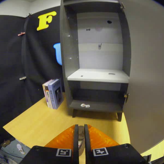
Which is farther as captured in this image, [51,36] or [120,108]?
[51,36]

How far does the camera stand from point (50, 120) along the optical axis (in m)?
0.543

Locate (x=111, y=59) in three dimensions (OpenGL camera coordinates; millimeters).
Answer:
(232, 208, -662)

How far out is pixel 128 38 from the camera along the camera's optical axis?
433 mm

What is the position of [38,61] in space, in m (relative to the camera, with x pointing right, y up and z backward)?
(-0.482, 0.277, -0.910)

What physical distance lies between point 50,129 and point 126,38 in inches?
32.54

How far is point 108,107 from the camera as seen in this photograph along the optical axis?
19.42 inches

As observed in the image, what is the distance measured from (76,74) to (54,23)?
0.737m

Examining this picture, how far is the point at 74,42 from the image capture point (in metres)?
0.584

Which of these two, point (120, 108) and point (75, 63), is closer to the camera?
point (120, 108)

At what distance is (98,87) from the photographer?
733 mm

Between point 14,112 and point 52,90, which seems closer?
point 52,90

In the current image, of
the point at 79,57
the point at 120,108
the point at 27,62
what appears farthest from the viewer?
the point at 27,62

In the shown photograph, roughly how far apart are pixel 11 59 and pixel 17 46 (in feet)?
0.685

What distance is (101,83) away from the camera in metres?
0.716

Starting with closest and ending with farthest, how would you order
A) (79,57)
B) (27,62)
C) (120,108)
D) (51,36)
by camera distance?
(120,108) → (79,57) → (51,36) → (27,62)

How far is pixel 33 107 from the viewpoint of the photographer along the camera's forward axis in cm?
67.6

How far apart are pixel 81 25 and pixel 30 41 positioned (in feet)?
2.150

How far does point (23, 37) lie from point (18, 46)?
0.465ft

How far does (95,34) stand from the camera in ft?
2.025

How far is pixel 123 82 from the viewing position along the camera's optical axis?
431 mm

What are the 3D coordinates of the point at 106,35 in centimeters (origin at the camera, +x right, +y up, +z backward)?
(18.9, 42.2, -60.0)

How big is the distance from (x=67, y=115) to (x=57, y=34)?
883 millimetres
